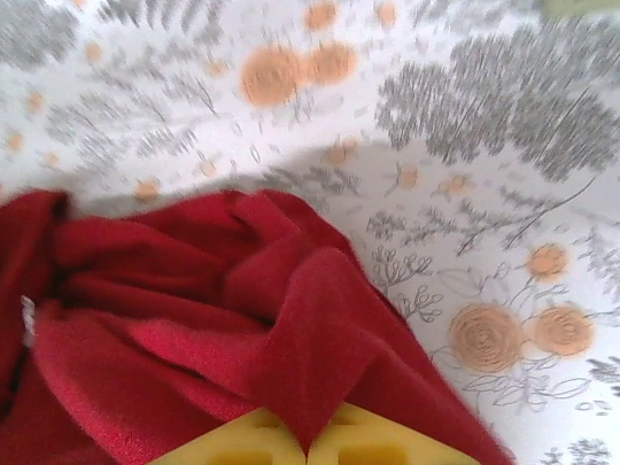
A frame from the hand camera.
The gripper tips — how far from the small white tag at pixel [29, 309]? Answer in a sentence. Measured at the fingertips, my distance to the small white tag at pixel [29, 309] is 24.6 cm.
Where's the red cloth at pixel [195, 312] relative to the claw, left or right? Answer in a sentence. Horizontally, the red cloth at pixel [195, 312] is offset from the gripper to the left.
Project the fingertip-to-red cloth at pixel [195, 312] vector onto the approach axis: how long is it? Answer in a sentence. In the pointing direction, the distance still to close between the jaws and the red cloth at pixel [195, 312] is 13.1 cm.
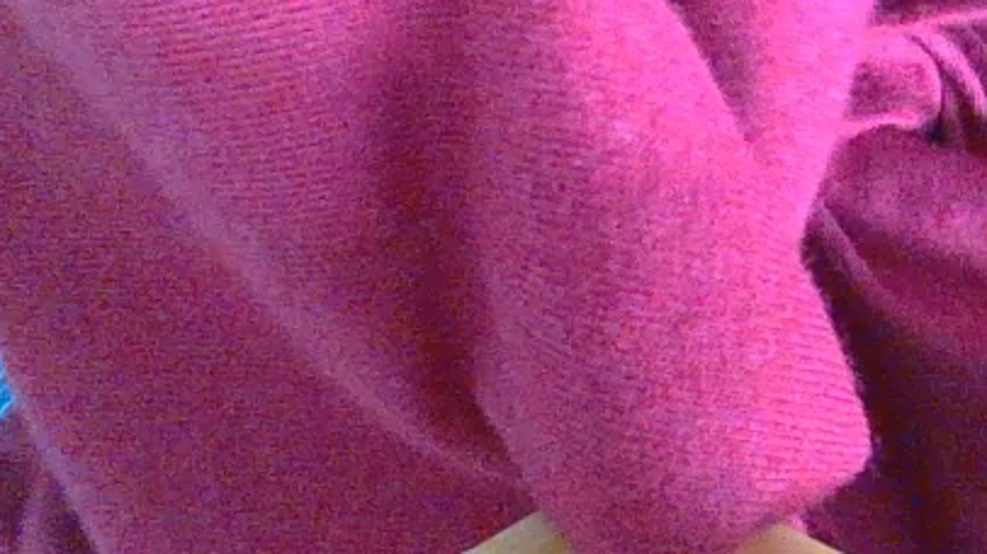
The gripper tips — how far from the red cloth at pixel [677, 83]? Answer in a sentence. Measured at the fingertips, my distance to the red cloth at pixel [677, 83] is 4.7 cm.
